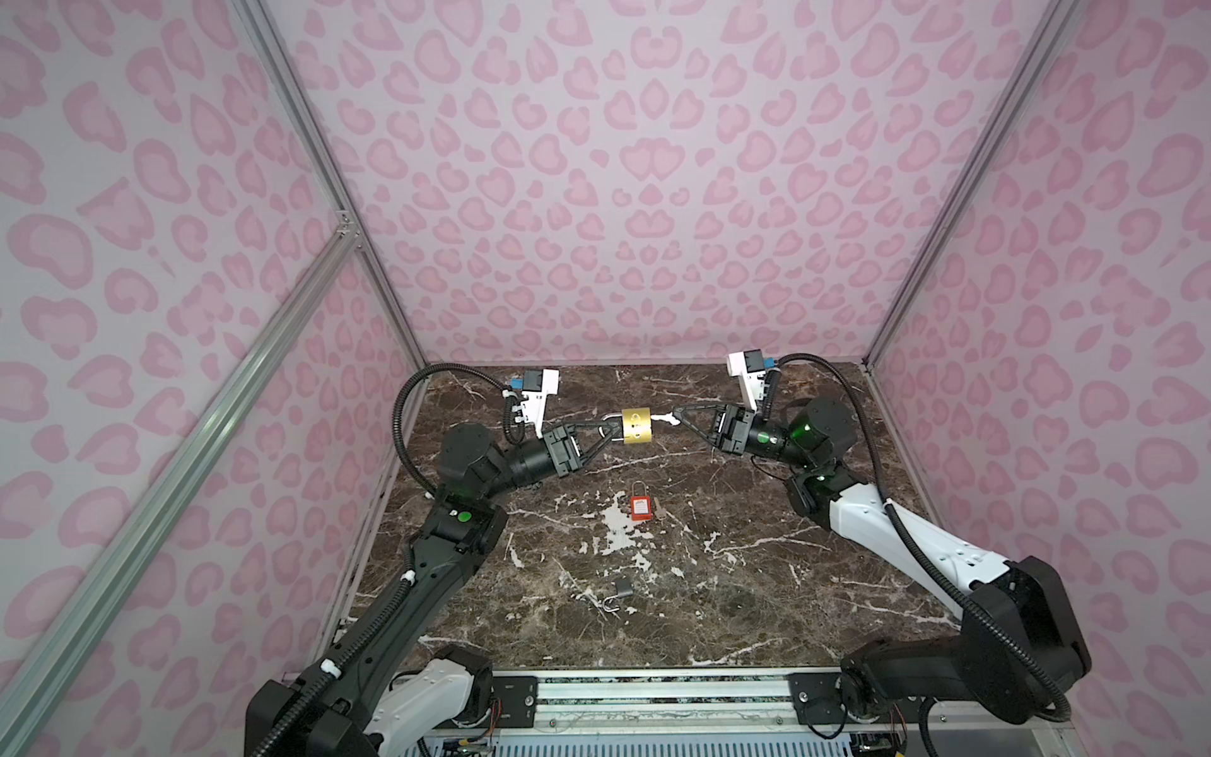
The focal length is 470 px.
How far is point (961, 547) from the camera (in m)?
0.483
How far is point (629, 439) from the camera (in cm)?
63.9
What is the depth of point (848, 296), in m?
1.122
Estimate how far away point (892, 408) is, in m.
1.195
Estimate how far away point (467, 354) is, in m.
1.256
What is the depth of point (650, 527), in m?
0.941
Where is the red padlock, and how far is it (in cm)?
(643, 507), 94.9 cm
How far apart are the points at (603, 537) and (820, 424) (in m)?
0.509
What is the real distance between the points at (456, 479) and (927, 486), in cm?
101.3
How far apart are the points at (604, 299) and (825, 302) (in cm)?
52.9
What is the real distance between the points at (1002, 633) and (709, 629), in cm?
49.9
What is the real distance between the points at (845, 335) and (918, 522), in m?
0.794
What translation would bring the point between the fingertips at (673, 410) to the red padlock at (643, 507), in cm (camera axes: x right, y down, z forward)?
-3.3, 19.9, 27.2
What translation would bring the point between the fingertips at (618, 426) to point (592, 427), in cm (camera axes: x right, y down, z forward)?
-3.4, 0.1, -1.8
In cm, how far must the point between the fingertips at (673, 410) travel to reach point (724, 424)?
7.4
